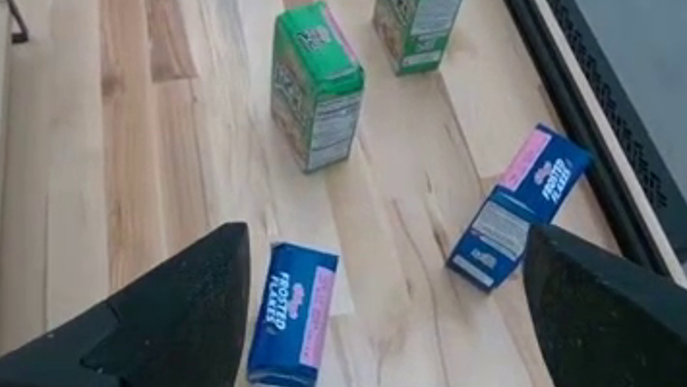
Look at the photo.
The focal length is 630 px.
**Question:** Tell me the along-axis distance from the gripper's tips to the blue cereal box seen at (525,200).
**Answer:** The blue cereal box seen at (525,200): 260 millimetres.

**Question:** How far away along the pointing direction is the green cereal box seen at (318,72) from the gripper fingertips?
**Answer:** The green cereal box seen at (318,72) is 325 millimetres ahead.

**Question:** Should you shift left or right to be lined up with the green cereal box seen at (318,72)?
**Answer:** My answer: left.

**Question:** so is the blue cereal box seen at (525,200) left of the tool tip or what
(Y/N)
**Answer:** N

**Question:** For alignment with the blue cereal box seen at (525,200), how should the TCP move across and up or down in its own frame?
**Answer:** Aligning the claw with the blue cereal box seen at (525,200) in the end effector's frame takes 109 millimetres to the right and 114 millimetres down.

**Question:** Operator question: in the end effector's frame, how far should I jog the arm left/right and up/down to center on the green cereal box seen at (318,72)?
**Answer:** The sideways and vertical offset from the gripper's axis to the green cereal box seen at (318,72) is 22 millimetres to the left and 49 millimetres down.

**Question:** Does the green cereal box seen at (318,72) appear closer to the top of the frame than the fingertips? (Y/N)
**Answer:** Y.

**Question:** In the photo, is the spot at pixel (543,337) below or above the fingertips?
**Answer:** The spot at pixel (543,337) appears below the fingertips in the photo.

